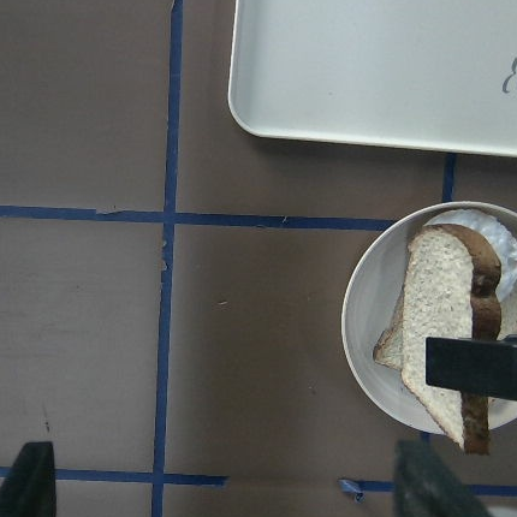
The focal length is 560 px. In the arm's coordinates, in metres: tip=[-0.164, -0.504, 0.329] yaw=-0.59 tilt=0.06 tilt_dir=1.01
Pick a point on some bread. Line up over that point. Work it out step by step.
Bread: pixel (452, 274)
Where the gripper would land: (194, 301)
Offset right in the image: about 0.199 m
Offset up in the image: about 0.024 m
Image right, in the arm's axes = (cos(yaw), sin(yaw)) = (cos(-0.59), sin(-0.59)) = (0.831, -0.556)
Image up, in the arm's axes = (-sin(yaw), cos(yaw)) = (0.556, 0.831)
Move = offset right * image right + offset up * image up = 0.199 * (0.831, -0.556) + 0.024 * (0.556, 0.831) = (0.179, -0.091) m
Target = tip + move = (-0.164, -0.504) + (0.179, -0.091) = (0.015, -0.595) m
Distance to move = sqrt(0.179^2 + (-0.091)^2) = 0.201 m
Lined up already (within 0.02 m)? 0.201 >= 0.02, so no
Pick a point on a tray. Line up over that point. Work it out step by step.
Tray: pixel (426, 58)
Where the gripper would land: (194, 301)
Offset right in the image: about 0.200 m
Offset up in the image: about 0.204 m
Image right, in the arm's axes = (cos(yaw), sin(yaw)) = (cos(-0.59), sin(-0.59)) = (0.831, -0.556)
Image up, in the arm's axes = (-sin(yaw), cos(yaw)) = (0.556, 0.831)
Move = offset right * image right + offset up * image up = 0.200 * (0.831, -0.556) + 0.204 * (0.556, 0.831) = (0.280, 0.058) m
Target = tip + move = (-0.164, -0.504) + (0.280, 0.058) = (0.116, -0.446) m
Distance to move = sqrt(0.280^2 + 0.058^2) = 0.286 m
Lined up already (within 0.02 m)? 0.286 >= 0.02, so no
